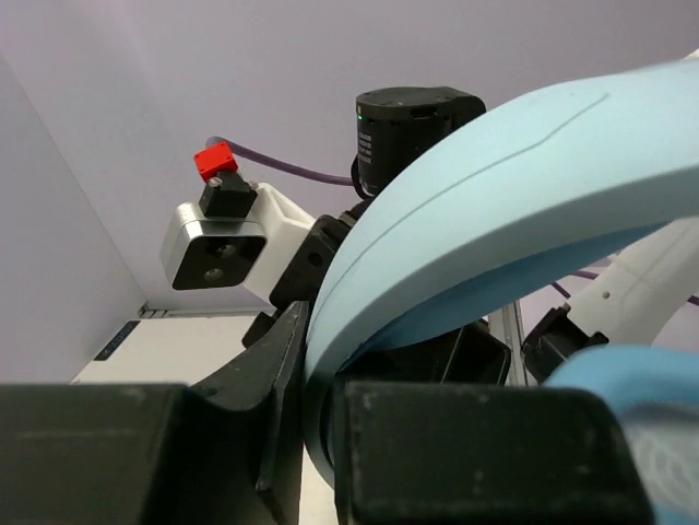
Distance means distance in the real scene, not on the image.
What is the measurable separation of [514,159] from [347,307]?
1.52 inches

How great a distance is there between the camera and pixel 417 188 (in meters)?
0.077

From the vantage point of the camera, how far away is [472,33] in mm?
525

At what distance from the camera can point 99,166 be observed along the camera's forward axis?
0.753 meters

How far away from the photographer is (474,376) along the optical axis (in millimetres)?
185

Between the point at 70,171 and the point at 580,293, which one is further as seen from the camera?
the point at 70,171

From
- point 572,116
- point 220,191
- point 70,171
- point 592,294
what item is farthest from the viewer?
point 70,171

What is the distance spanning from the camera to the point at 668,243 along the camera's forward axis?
1.132 ft

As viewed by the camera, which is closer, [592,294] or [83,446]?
[83,446]

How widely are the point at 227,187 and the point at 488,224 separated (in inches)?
6.55

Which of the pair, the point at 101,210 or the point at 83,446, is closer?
the point at 83,446

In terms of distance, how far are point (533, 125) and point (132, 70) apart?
723 millimetres

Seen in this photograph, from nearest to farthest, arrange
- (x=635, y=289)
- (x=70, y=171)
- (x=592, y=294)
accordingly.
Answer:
(x=635, y=289)
(x=592, y=294)
(x=70, y=171)

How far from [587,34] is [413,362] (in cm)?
52.3

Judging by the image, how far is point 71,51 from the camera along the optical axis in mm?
642

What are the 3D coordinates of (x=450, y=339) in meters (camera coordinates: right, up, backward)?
(0.047, -0.031, -0.184)

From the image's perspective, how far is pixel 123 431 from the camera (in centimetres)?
3.2

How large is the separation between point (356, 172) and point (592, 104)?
20.2 cm

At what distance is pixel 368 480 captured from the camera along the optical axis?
32 mm

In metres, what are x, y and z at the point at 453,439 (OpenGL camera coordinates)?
(0.009, -0.013, -0.033)

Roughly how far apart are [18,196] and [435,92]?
0.739m

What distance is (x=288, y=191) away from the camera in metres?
0.704

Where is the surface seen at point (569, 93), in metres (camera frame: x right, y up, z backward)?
(0.036, 0.028, -0.068)
